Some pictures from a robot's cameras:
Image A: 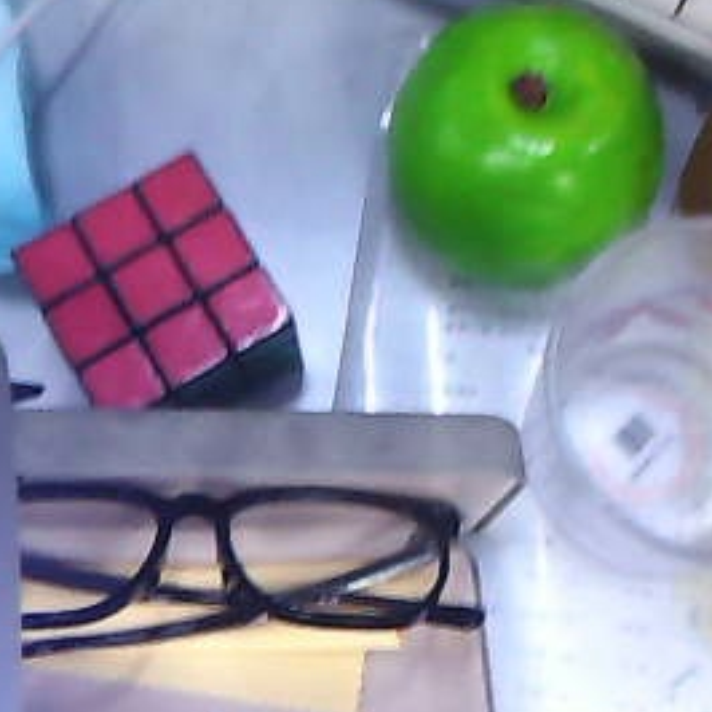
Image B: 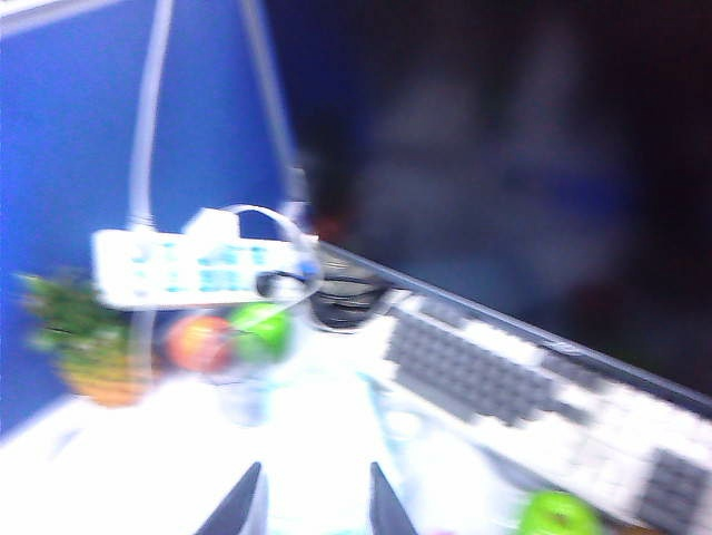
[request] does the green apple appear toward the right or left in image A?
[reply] right
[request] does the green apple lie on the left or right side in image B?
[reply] right
